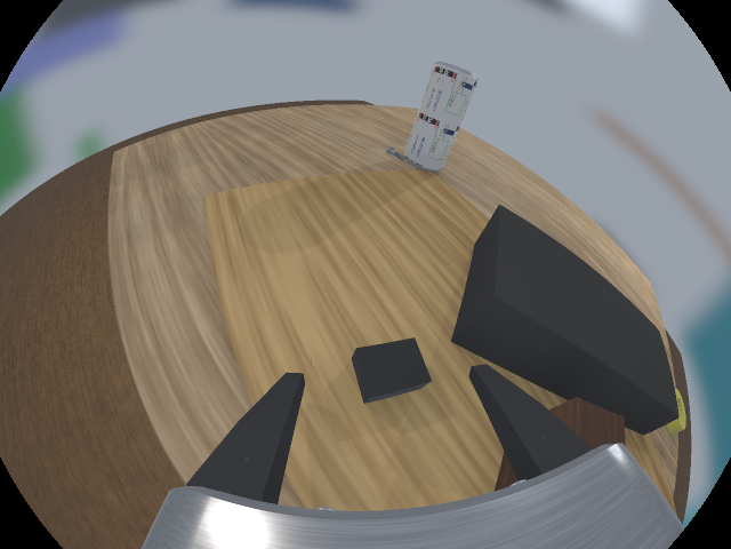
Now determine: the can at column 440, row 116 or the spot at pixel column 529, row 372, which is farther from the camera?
The can at column 440, row 116

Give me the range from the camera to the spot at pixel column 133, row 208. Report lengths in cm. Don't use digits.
Fifteen centimetres

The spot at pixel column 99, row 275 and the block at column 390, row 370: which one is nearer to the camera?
The block at column 390, row 370

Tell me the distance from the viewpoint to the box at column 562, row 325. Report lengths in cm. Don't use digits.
Ten centimetres

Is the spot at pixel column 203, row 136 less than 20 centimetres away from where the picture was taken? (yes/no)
No

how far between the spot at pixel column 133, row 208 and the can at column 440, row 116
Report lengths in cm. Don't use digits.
Thirty-two centimetres

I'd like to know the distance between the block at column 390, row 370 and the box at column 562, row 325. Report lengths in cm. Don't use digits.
Nine centimetres

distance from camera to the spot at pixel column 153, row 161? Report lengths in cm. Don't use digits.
Twenty centimetres

